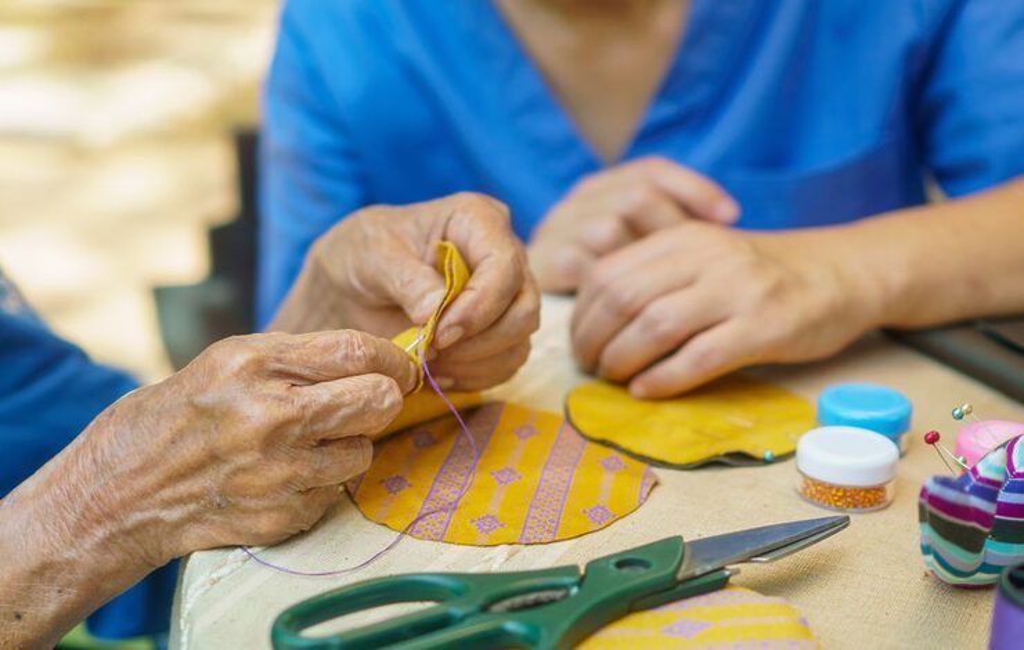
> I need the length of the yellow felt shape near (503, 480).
about 10.8 centimeters
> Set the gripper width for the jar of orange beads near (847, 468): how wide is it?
about 3.3 centimeters
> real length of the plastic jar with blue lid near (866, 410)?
about 3.4 centimeters
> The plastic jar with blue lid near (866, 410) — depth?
about 59.9 centimeters
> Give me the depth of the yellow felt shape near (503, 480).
about 58.5 centimeters
